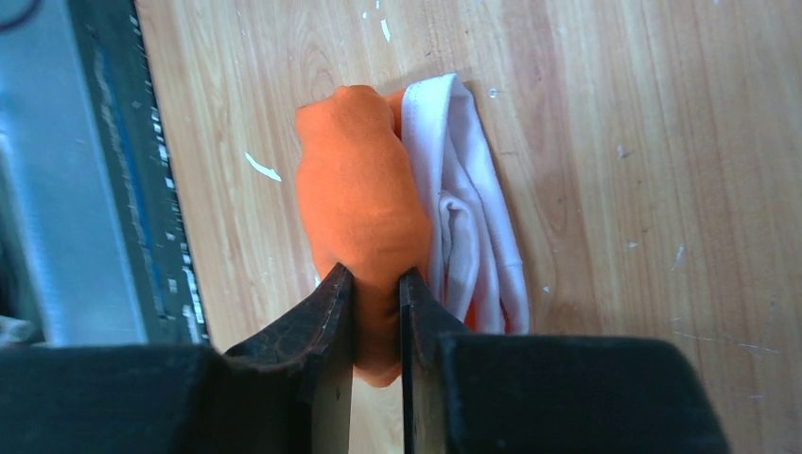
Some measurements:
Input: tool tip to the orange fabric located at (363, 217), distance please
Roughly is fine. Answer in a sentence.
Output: The straight-line distance between the gripper tips and the orange fabric located at (363, 217) is 3 cm.
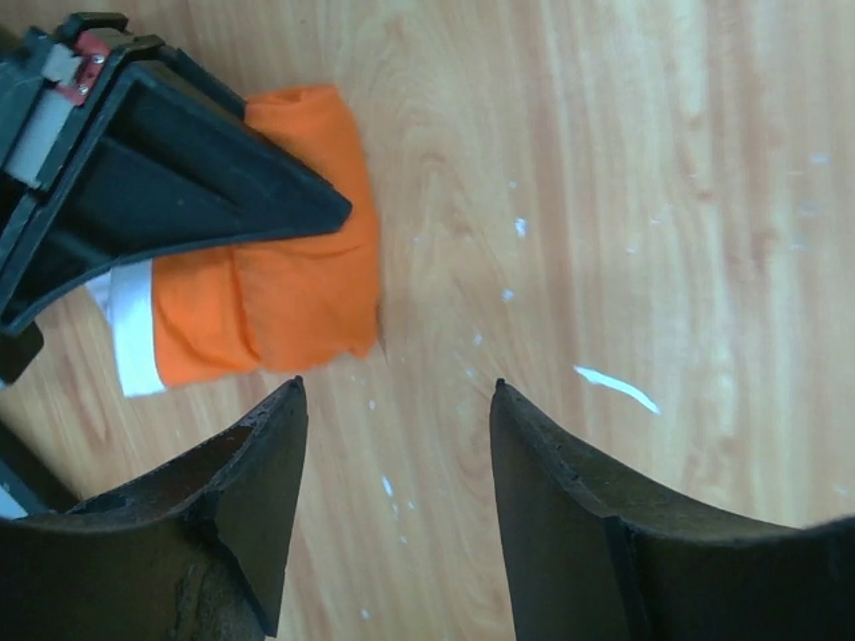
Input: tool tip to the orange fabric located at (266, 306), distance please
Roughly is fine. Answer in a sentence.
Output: The straight-line distance between the gripper tips and the orange fabric located at (266, 306) is 9 cm.
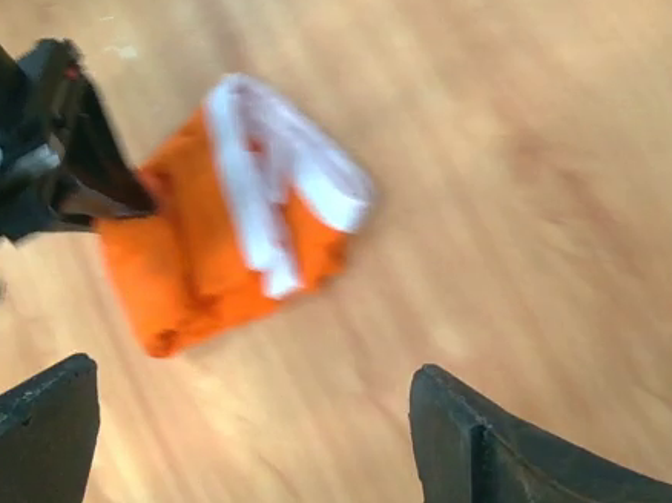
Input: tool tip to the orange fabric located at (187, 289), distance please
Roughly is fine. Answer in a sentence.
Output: The straight-line distance between the gripper tips and the orange fabric located at (187, 289) is 19 cm.
